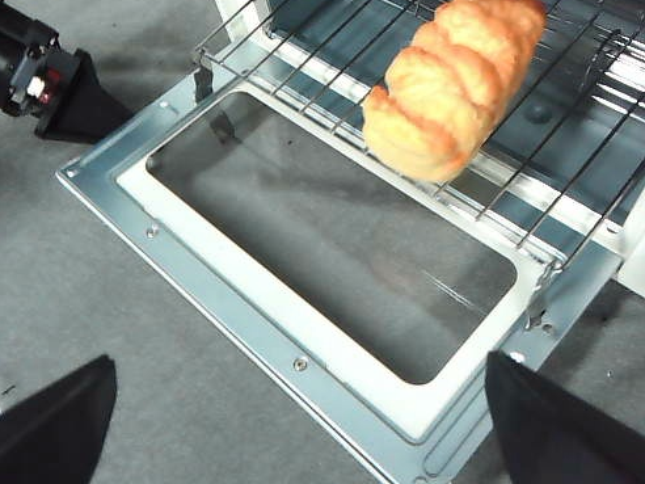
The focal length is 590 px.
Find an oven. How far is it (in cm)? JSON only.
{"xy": [366, 283], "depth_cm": 36.3}
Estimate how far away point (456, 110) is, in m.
0.266
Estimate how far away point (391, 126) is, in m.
0.268
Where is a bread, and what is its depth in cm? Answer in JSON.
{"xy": [451, 84], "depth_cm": 26.9}
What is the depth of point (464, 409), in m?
0.289
